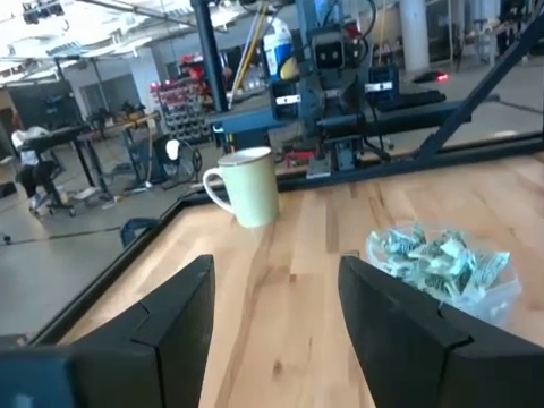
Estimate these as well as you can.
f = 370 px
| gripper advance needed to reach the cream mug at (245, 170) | 38.9 centimeters. |
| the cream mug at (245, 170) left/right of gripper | Left. |
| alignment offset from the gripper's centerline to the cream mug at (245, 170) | Left by 1.1 centimeters / down by 6.8 centimeters. |
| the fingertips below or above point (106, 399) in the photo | Above. |
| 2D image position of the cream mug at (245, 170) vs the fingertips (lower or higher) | Higher. |
